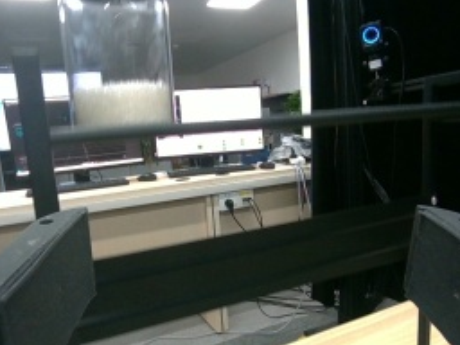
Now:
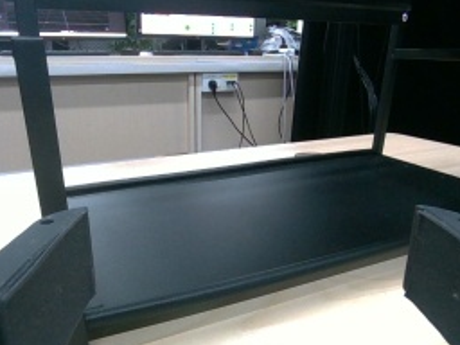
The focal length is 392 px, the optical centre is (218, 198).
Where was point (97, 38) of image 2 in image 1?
[117, 165]
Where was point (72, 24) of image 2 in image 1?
[92, 155]
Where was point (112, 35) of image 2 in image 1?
[130, 161]
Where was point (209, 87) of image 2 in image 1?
[226, 205]
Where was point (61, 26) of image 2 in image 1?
[82, 159]
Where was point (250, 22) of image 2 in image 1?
[259, 135]
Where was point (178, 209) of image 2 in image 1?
out of view
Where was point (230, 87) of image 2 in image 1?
[246, 203]
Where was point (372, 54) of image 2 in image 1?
[383, 167]
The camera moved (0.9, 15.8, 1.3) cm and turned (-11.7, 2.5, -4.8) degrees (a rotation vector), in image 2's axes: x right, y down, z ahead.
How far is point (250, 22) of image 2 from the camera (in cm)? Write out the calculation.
In image 1: (259, 135)
Lens distortion: small
Without the rotation = (259, 135) rotated by (11.7, -2.5, 4.8) degrees = (252, 53)
Disparity in y = 53 − 22 = 31 px
Pixels from centre = 53 − 198 = -145 px
Depth = (focal length × move down − pixels from centre × move ahead) / disparity = (392 × 15.8 − (-145) × 1.3) / 31 = (6193.6 − (-188.5)) / 31 = 6382.1 / 31 = 205.9 cm
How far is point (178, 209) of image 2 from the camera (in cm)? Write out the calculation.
In image 1: out of view, so can't triangulate
Estimated depth ≈ 37.7 cm
